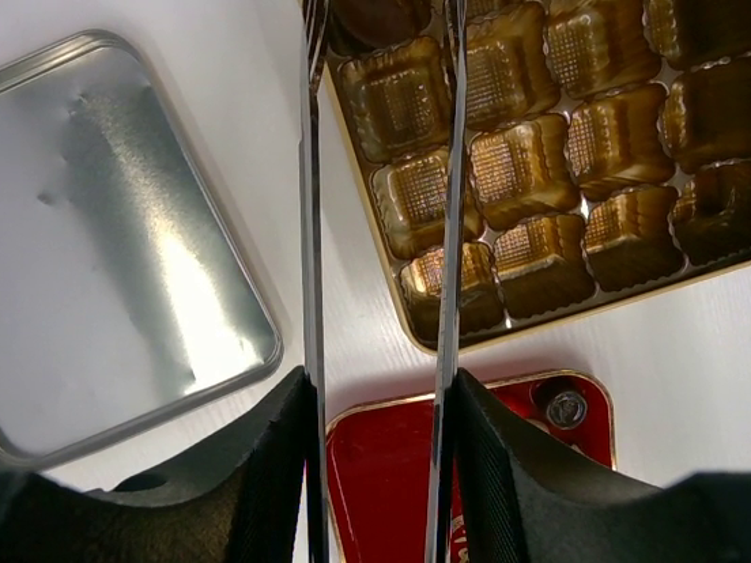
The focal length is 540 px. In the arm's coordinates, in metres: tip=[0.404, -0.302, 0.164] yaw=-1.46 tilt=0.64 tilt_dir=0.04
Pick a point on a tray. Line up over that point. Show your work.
Tray: pixel (110, 312)
Going straight down, the gripper lands at: (367, 286)
Offset right in the image: about -0.138 m
Offset up in the image: about -0.013 m
Image right, in the arm's axes = (cos(yaw), sin(yaw)) = (cos(-1.46), sin(-1.46)) = (0.111, -0.994)
Image up, in the arm's axes = (-sin(yaw), cos(yaw)) = (0.994, 0.111)
Move = offset right * image right + offset up * image up = -0.138 * (0.111, -0.994) + (-0.013) * (0.994, 0.111) = (-0.028, 0.136) m
New position = tip + move = (0.404, -0.302) + (-0.028, 0.136) = (0.376, -0.166) m
Length of the move = sqrt((-0.028)^2 + 0.136^2) = 0.139 m
Lined up already (within 0.02 m)? 0.139 >= 0.02, so no
